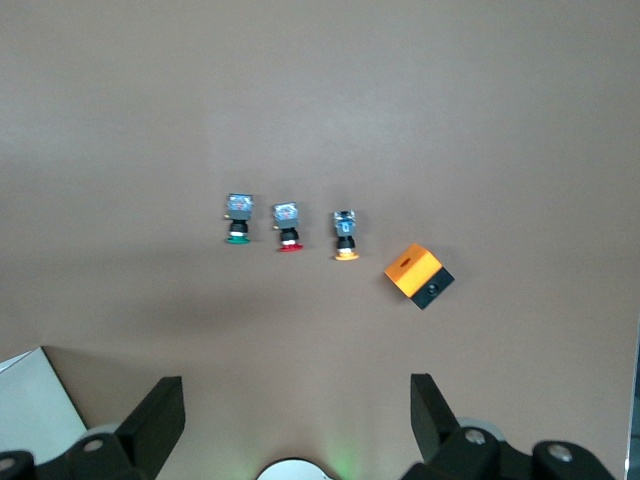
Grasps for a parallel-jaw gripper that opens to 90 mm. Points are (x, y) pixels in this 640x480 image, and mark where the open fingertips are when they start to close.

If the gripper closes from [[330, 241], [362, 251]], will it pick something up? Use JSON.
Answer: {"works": true}

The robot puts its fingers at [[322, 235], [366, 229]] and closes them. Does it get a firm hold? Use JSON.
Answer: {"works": true}

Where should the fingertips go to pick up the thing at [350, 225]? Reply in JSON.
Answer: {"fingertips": [[330, 235], [358, 232]]}

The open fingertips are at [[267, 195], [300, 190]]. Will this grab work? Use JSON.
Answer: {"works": false, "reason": "misses"}

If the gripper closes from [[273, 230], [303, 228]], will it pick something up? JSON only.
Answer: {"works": true}

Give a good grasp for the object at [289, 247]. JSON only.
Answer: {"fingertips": [[271, 227], [304, 224]]}

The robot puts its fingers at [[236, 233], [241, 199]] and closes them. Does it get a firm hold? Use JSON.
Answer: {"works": false, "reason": "too_narrow"}

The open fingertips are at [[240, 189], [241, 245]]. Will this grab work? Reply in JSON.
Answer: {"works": true}

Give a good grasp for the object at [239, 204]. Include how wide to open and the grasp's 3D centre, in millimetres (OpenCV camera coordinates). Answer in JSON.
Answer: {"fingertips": [[223, 217], [258, 218]], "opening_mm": 56, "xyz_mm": [-131, -38, 623]}

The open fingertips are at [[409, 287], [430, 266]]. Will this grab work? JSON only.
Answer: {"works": false, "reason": "too_narrow"}

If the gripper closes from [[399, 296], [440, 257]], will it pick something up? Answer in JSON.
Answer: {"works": true}

